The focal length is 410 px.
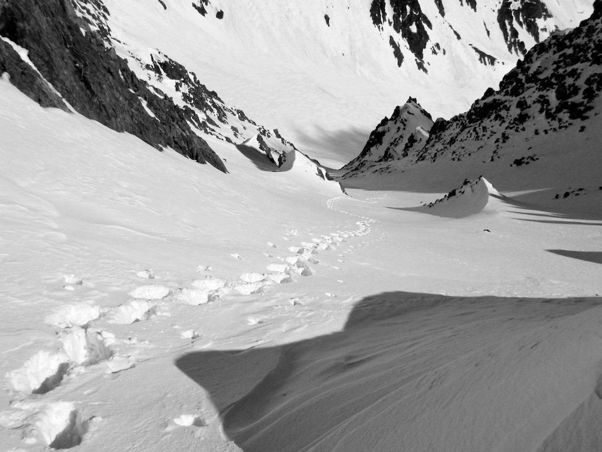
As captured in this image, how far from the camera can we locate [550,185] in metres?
29.7

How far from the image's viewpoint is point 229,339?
3.54 metres

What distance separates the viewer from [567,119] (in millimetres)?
34969

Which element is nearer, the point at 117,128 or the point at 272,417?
the point at 272,417

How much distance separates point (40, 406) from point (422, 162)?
4655cm

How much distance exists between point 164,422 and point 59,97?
41.0 ft

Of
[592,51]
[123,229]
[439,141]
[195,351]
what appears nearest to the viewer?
[195,351]

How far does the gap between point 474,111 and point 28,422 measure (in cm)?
4946

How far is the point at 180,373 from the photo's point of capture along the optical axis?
2.79m

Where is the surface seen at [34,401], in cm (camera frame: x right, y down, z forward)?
(-140, 92, 215)

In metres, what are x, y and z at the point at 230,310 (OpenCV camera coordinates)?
(-0.73, 0.87, 4.22)

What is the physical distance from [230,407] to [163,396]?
42cm

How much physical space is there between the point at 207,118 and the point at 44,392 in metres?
36.3

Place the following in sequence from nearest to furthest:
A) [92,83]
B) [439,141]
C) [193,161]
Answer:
[92,83] < [193,161] < [439,141]

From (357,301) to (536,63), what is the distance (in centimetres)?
4628

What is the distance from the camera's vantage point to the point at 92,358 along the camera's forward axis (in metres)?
2.81

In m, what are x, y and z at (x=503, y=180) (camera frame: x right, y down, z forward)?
(16.74, -3.75, 33.88)

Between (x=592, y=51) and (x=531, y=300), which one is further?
(x=592, y=51)

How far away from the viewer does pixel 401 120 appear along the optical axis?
6862 cm

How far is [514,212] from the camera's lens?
19875 millimetres

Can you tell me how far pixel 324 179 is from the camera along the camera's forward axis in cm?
2722

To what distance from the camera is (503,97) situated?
1668 inches

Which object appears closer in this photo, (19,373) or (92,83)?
(19,373)
